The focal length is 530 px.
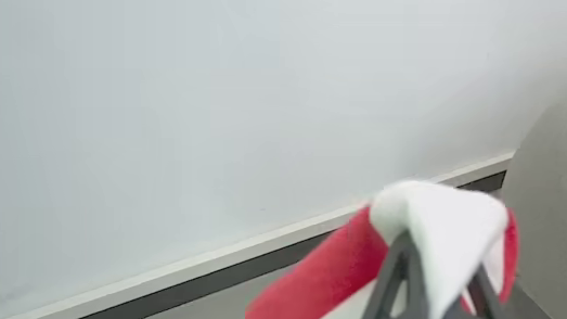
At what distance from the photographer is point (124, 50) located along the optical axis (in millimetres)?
569

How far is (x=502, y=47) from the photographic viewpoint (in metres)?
0.728

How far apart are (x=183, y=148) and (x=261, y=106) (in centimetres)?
9.9

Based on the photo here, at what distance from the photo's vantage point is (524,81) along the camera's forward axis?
0.779 meters

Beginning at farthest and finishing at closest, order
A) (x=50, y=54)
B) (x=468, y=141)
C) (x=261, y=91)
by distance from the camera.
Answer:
(x=468, y=141) → (x=261, y=91) → (x=50, y=54)

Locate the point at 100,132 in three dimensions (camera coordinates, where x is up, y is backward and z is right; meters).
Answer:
(0.025, -0.602, -0.180)

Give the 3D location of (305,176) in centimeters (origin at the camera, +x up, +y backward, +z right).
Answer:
(-2.3, -72.4, 3.1)

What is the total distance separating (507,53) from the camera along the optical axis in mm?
737

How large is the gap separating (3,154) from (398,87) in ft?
1.442

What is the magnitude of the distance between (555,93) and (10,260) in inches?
31.02

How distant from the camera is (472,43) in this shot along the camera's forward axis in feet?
2.318

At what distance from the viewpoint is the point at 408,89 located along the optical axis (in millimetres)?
709

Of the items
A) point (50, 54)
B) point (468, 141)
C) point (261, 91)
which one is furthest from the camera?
point (468, 141)

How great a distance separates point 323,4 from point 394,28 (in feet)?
0.327

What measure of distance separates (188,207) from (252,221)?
3.46 inches

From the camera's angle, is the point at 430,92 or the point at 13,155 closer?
the point at 13,155

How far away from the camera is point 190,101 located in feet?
2.022

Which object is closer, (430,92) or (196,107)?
(196,107)

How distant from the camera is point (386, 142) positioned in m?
0.744

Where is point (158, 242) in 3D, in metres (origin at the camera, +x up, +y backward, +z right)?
(-0.103, -0.695, -0.147)

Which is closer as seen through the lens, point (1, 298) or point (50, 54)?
point (50, 54)

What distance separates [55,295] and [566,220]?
585mm

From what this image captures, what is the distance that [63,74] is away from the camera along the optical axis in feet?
1.843
